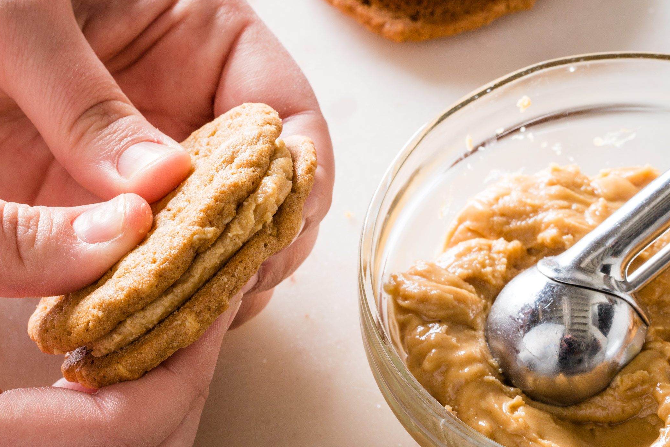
pixel (x=498, y=219)-the cookie held in hand located at (x=187, y=252) closer to camera: the cookie held in hand located at (x=187, y=252)
true distance pixel (x=30, y=69) to the cookie held in hand located at (x=187, y=252): 5.6 cm
camera range to pixel (x=448, y=348): 25.8 cm
measured depth of pixel (x=46, y=60): 26.0 cm
pixel (x=30, y=69) depth: 26.1 cm
